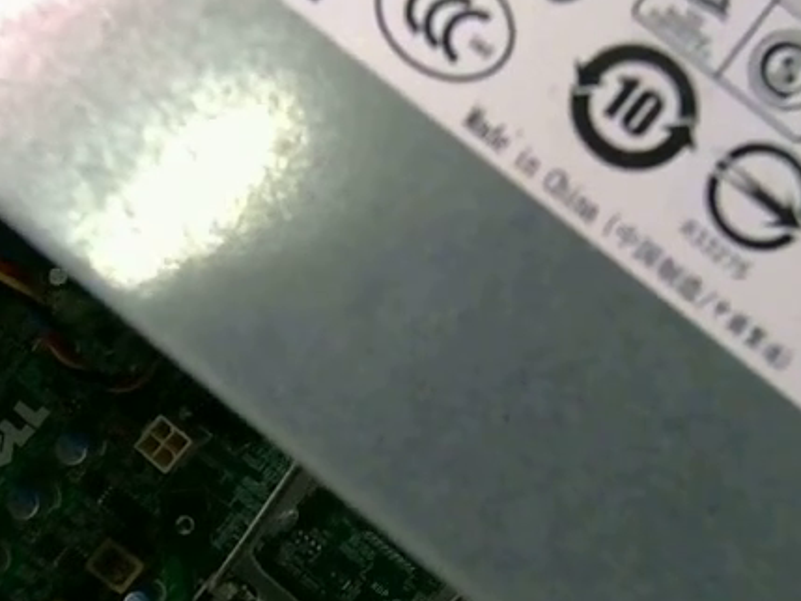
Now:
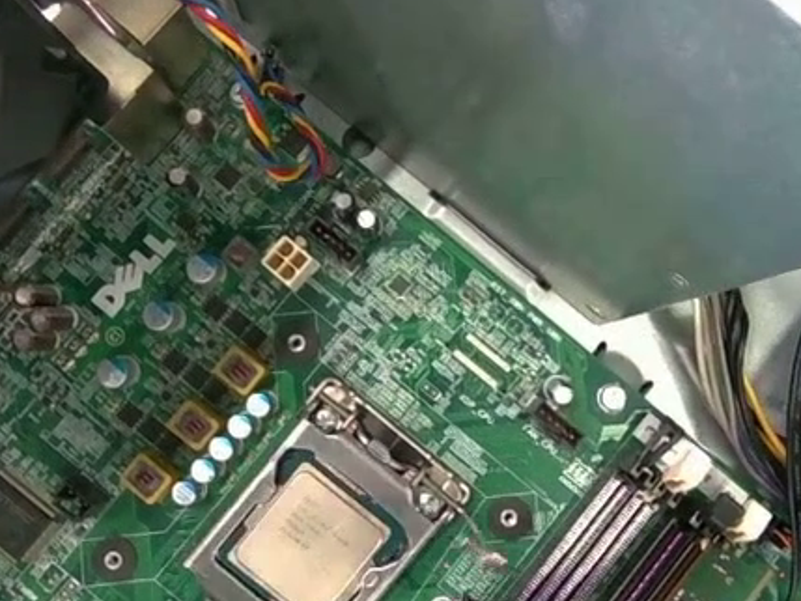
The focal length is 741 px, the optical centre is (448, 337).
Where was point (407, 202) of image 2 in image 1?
hidden
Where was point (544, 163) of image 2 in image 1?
hidden
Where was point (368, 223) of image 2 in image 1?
hidden
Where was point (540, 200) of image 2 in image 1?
hidden
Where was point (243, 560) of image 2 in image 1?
out of view
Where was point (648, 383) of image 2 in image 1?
hidden
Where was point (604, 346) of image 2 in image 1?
hidden
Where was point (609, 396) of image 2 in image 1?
hidden
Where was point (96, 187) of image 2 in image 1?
out of view
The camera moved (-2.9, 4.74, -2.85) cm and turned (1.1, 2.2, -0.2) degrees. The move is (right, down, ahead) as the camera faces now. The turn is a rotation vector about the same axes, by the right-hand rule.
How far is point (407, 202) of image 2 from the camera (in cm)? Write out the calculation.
Match in image 1: hidden, so can't triangulate
Estimated depth ≈ 20.9 cm
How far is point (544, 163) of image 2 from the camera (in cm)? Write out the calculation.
Match in image 1: hidden, so can't triangulate
Estimated depth ≈ 14.1 cm
